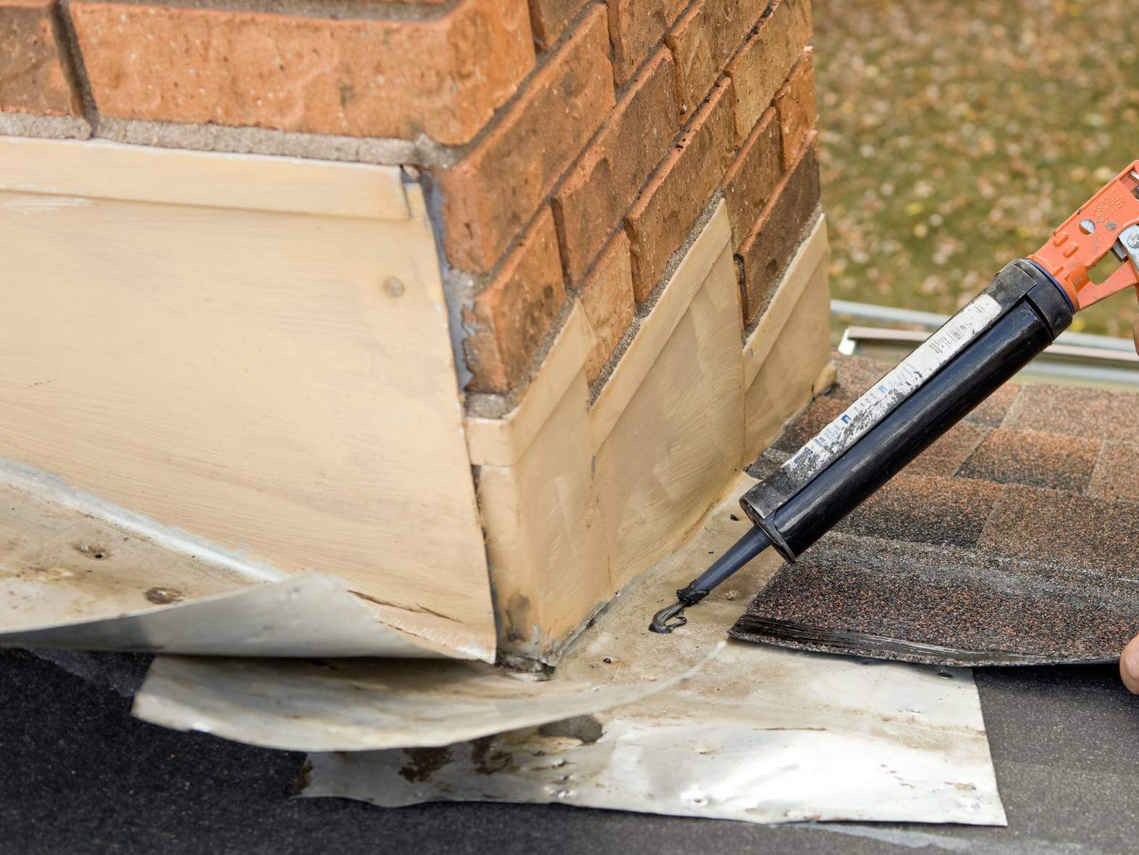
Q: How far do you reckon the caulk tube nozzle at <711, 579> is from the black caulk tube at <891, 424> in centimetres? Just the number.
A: 11
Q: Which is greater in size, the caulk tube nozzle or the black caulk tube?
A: black caulk tube
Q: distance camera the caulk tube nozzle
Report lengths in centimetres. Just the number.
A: 96
